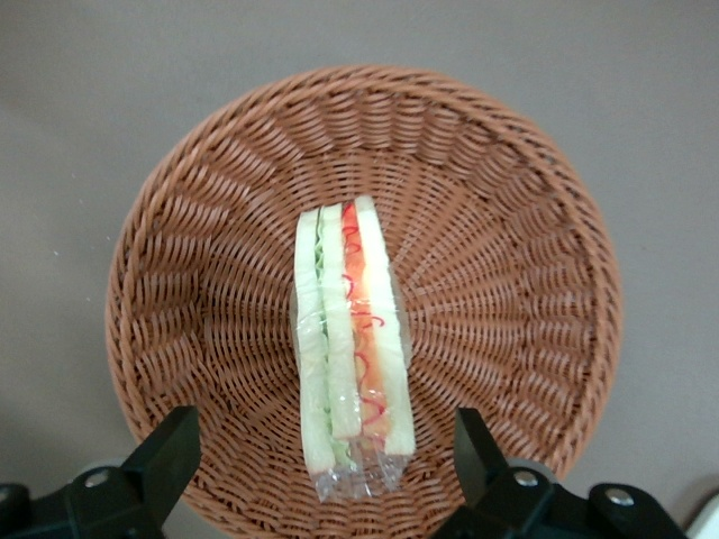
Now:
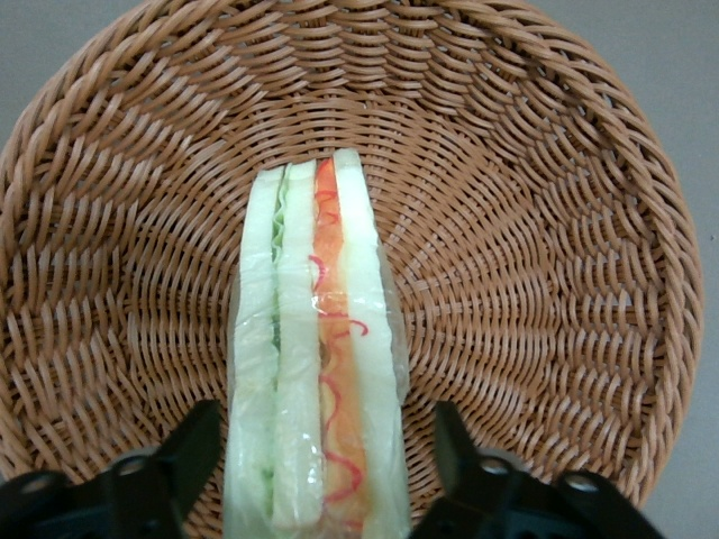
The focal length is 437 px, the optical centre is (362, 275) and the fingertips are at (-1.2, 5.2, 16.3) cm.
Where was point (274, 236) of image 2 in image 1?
[317, 261]
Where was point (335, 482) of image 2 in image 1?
[368, 413]
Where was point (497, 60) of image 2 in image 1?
[468, 131]
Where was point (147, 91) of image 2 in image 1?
[224, 161]
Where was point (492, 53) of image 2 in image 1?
[465, 127]
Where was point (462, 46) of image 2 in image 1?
[443, 122]
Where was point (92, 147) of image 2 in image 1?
[186, 201]
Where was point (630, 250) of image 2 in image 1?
[570, 262]
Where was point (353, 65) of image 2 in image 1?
[366, 134]
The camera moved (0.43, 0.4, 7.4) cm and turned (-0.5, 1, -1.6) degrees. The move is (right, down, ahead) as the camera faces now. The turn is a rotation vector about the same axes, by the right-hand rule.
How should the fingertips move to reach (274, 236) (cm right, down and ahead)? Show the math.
Same point in image 1: (317, 261)
Lens distortion: small
Corrected for the turn = (317, 261) rotated by (0.5, -1, 1.6) degrees = (310, 256)
Shift in x = 310 - 274 = 36 px
Pixels from centre = 310 - 362 = -52 px
Depth = (focal length * move right - pixels from centre * move ahead) / shift = (437 * 0.43 - (-52) * 7.4) / 36 = (187.91 - (-384.8)) / 36 = 572.71 / 36 = 15.9 cm
Right of the camera = (x - centre x) * depth / focal length = (274 - 362) * 15.9 / 437 = -3.2 cm
Down from the camera = (y - centre y) * depth / focal length = (236 - 275) * 15.9 / 437 = -1.4 cm
From the fingertips = (right, down, depth) - fingertips = (-3.2, -1.4, 15.9) - (-1.2, 5.2, 16.3) = (-2.0, -6.6, -0.4) cm
Between the fingers? no
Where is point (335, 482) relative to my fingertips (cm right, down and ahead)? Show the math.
Same point in image 1: (368, 413)
Lens distortion: small
Corrected for the turn = (368, 413) rotated by (0.5, -1, 1.6) degrees = (357, 409)
Shift in y = 409 - 482 = -73 px
Pixels from centre = 409 - 275 = 134 px
Depth = (focal length * move down - pixels from centre * move ahead) / shift = (437 * 0.4 - 134 * 7.4) / (-73) = (174.8 - 991.6) / (-73) = -816.8 / (-73) = 11.2 cm
Right of the camera = (x - centre x) * depth / focal length = (335 - 362) * 11.2 / 437 = -0.7 cm
Down from the camera = (y - centre y) * depth / focal length = (482 - 275) * 11.2 / 437 = 5.3 cm
From the fingertips = (right, down, depth) - fingertips = (-0.7, 5.3, 11.2) - (-1.2, 5.2, 16.3) = (0.5, 0.1, -5.1) cm
Between the fingers? no
